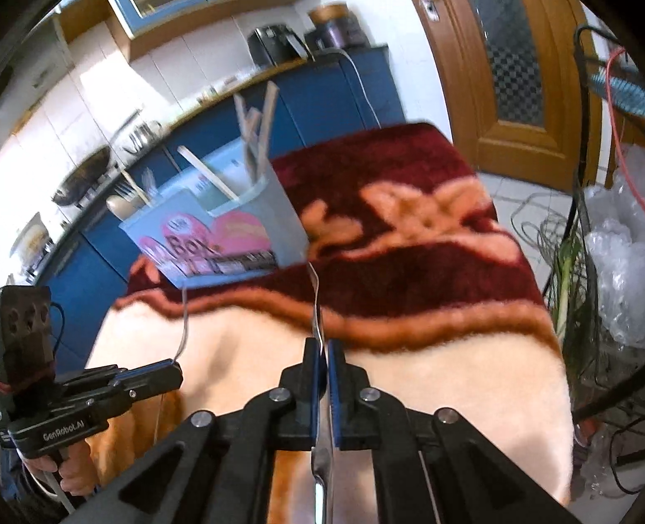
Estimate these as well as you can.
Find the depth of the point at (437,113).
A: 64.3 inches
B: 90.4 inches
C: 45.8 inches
C

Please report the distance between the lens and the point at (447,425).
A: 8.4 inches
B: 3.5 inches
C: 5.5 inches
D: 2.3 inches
D

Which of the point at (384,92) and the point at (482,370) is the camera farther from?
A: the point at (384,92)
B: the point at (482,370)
A

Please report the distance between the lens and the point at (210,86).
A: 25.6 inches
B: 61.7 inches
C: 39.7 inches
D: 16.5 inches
C

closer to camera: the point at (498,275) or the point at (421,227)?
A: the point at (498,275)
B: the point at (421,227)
A

